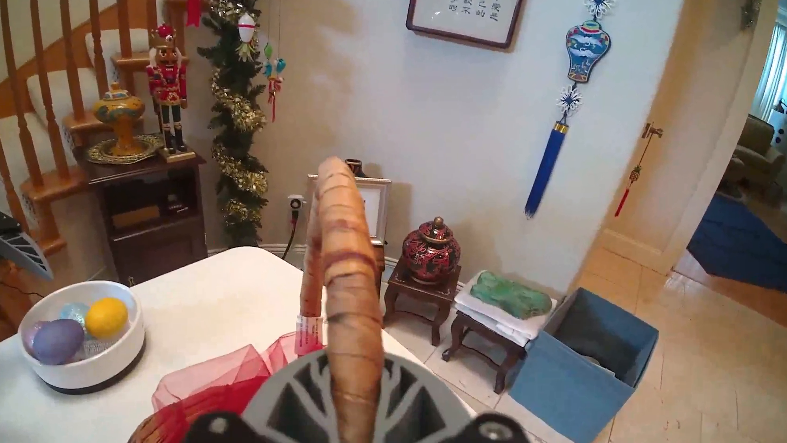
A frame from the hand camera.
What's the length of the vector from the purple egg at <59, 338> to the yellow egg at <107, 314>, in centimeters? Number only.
5.9
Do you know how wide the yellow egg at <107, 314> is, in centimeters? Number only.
4.4
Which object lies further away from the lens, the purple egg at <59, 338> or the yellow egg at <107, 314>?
yellow egg
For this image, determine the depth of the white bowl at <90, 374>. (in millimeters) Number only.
358
